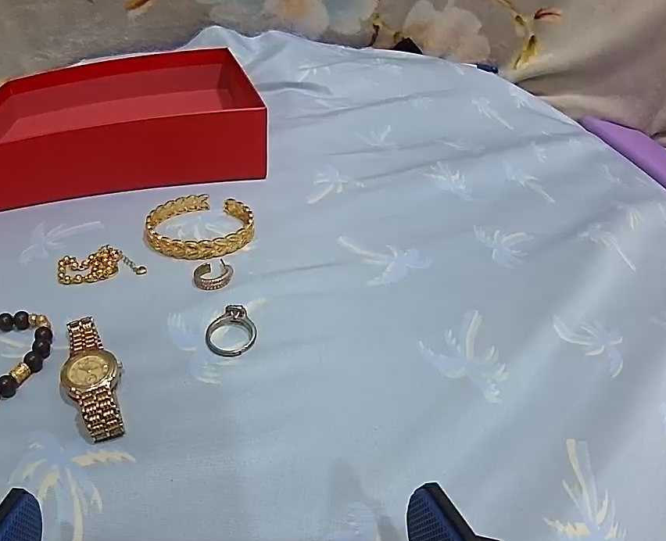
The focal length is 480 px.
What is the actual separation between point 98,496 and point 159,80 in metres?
0.452

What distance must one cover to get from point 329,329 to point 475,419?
7.0cm

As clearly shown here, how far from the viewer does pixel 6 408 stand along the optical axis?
144mm

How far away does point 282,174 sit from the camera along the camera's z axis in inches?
12.76

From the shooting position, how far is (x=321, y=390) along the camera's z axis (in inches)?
6.78

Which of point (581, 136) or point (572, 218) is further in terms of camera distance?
point (581, 136)

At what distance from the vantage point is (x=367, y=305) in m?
0.217

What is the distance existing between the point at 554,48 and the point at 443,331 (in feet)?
1.921

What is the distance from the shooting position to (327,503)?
0.134m

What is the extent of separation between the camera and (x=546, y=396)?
181 millimetres

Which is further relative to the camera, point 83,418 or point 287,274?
point 287,274

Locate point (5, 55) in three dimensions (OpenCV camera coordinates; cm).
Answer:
(-42.5, -33.2, 52.0)

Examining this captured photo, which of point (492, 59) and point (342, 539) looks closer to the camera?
point (342, 539)

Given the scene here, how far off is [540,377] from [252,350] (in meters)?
0.122

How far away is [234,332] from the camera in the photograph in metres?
0.192

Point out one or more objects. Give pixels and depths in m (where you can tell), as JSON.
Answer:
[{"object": "gold watch", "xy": [92, 379], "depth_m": 0.155}, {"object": "silver ring", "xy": [231, 332]}, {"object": "gold chain", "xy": [94, 266]}, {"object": "small hoop", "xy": [213, 282]}, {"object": "gold cuff bangle", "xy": [200, 229]}]

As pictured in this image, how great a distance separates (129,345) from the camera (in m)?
0.180

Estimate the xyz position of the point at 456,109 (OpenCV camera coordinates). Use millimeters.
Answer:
(133, -169, 477)
